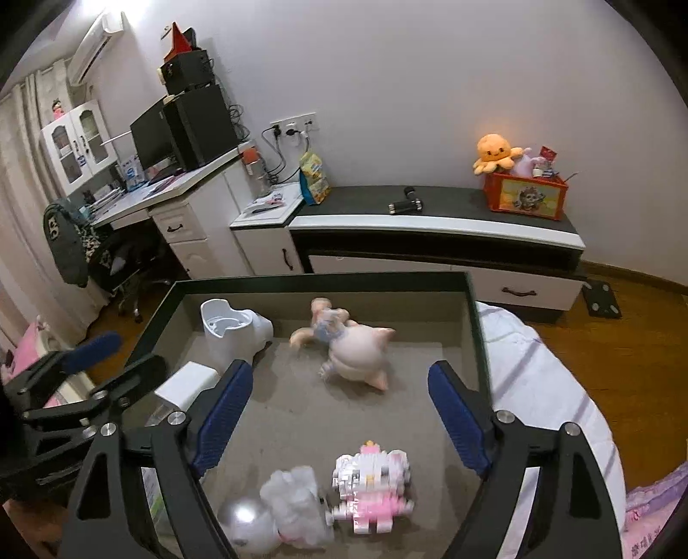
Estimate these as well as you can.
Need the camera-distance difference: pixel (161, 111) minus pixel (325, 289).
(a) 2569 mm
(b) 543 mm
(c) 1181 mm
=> b
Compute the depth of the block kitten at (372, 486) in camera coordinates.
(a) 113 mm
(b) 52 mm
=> a
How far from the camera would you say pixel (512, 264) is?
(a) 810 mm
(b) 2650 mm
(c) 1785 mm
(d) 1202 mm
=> a
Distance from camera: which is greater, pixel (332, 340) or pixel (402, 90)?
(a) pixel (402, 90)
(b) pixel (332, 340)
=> a
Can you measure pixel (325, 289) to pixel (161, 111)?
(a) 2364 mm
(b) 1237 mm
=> b
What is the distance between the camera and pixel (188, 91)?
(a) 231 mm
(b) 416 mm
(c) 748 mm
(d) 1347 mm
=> c
